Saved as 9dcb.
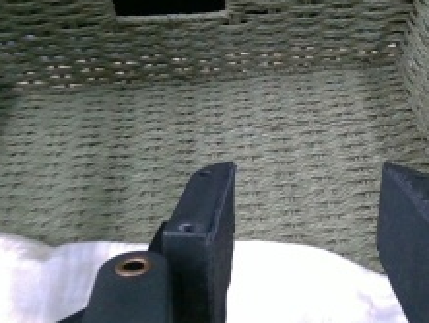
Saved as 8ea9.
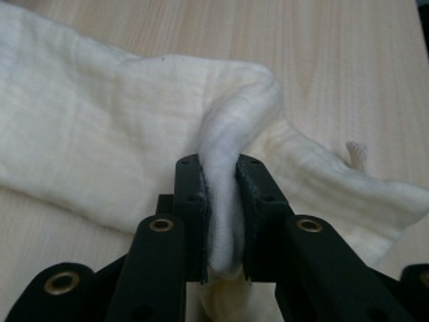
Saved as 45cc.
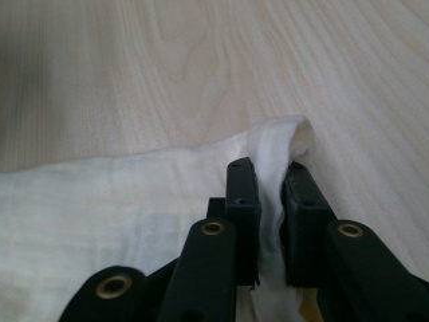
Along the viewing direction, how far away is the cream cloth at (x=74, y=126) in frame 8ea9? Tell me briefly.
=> Its depth is about 10.8 cm.
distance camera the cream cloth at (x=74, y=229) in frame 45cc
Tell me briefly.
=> Maybe 10.0 cm.
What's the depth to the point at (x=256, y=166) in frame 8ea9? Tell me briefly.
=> Close to 9.8 cm.
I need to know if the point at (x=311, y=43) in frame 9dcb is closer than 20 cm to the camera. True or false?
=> false
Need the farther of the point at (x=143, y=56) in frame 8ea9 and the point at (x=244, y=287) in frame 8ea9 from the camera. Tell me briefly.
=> I'd go with the point at (x=143, y=56) in frame 8ea9.
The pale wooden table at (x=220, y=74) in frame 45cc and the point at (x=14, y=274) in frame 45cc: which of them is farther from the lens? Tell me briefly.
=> The pale wooden table at (x=220, y=74) in frame 45cc sits farther back.
